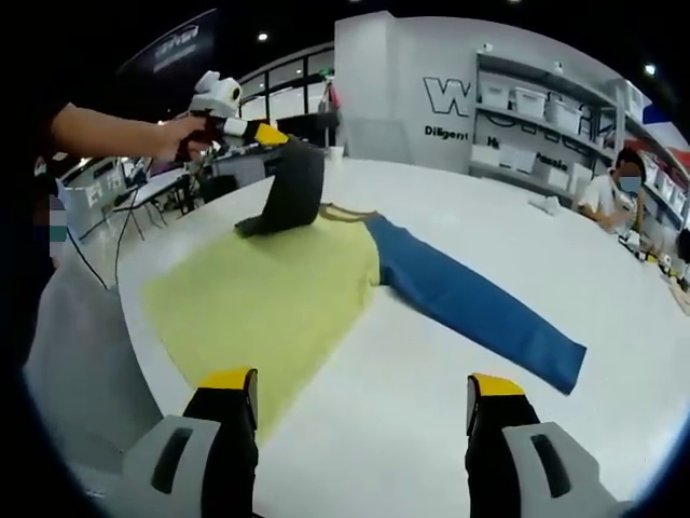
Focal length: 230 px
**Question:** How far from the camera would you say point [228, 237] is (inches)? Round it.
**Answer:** I'd say 16 in.

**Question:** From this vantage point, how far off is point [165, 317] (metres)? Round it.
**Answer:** About 0.24 m.

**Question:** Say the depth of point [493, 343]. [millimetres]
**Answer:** Approximately 209 mm.

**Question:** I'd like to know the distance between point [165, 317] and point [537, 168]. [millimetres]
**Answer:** 2783 mm or so.

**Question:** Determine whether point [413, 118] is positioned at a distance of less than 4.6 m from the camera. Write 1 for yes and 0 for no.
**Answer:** 1

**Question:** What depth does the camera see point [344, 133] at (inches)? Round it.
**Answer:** Roughly 96 in from the viewpoint.

